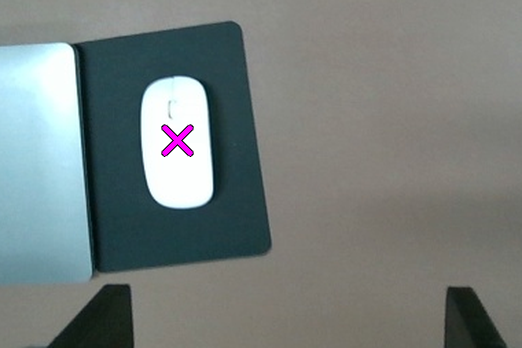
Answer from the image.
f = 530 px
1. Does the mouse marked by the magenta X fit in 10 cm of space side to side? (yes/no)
yes
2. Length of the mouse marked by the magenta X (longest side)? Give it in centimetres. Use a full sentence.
From one end to the other, the mouse marked by the magenta X is roughly 11.4 cm.
